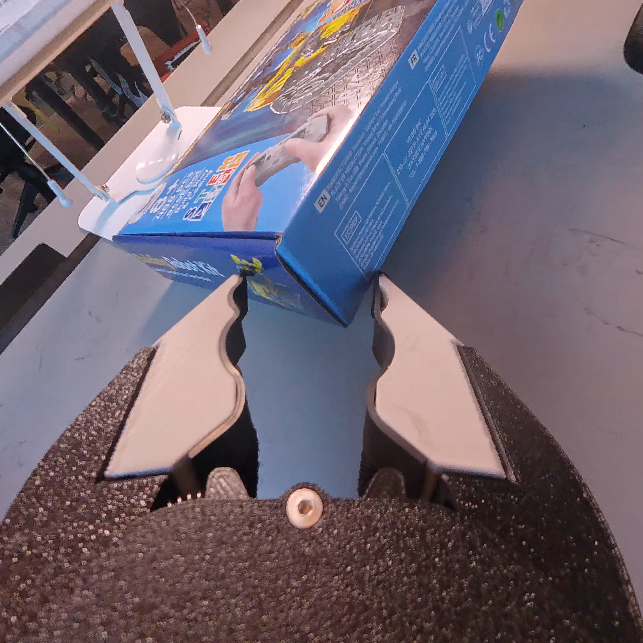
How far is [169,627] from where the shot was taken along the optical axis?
0.04m

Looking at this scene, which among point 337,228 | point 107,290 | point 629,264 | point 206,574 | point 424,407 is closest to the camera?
point 206,574

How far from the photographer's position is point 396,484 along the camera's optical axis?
0.06 metres

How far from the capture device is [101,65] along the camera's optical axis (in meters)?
1.61

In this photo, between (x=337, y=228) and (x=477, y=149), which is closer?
(x=337, y=228)

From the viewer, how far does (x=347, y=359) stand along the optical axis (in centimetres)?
21.2

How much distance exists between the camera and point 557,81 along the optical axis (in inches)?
9.94

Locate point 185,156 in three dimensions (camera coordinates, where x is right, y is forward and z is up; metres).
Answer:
(-0.104, 0.233, 0.126)

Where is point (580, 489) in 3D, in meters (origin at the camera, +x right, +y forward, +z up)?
(0.048, 0.062, -0.031)

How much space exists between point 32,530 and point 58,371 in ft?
1.04

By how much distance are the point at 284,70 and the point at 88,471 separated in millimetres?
257

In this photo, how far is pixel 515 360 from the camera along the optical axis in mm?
182

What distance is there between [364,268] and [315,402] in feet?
0.34

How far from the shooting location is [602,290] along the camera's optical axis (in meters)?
0.18

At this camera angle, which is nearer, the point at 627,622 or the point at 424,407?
the point at 627,622

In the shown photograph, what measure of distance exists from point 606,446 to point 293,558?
0.18 meters

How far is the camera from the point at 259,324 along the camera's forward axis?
247 mm

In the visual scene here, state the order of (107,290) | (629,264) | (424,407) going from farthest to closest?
(107,290)
(629,264)
(424,407)

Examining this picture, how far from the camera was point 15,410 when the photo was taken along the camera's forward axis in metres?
0.29

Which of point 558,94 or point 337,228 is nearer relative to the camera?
point 337,228

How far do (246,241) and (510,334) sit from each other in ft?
0.52

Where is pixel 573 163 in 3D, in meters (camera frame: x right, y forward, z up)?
(0.175, 0.219, 0.111)

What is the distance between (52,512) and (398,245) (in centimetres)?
22.8
